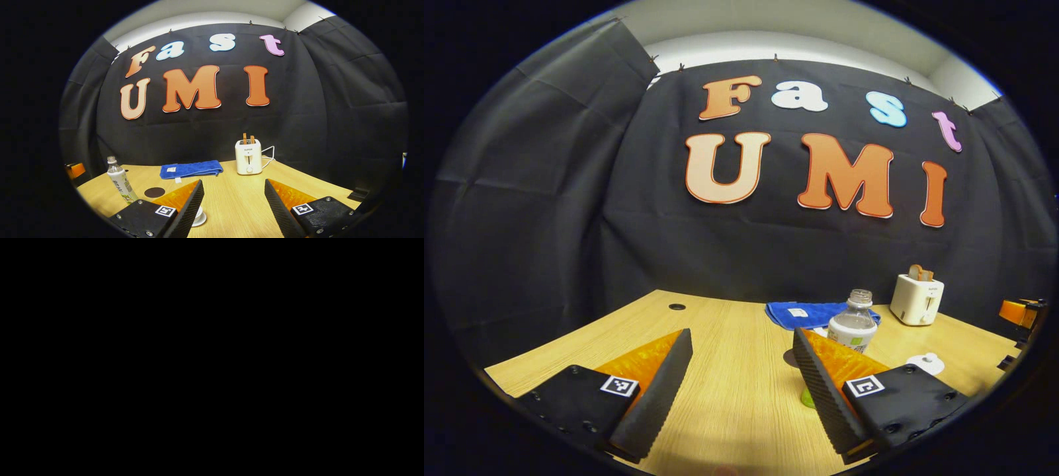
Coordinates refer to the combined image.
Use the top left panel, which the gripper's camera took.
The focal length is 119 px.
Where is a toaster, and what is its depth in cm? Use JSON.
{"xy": [248, 156], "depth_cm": 54.2}
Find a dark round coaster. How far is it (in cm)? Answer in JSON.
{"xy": [154, 192], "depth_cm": 34.6}
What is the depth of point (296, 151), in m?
0.823
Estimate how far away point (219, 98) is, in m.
0.750
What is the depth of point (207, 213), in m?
0.251
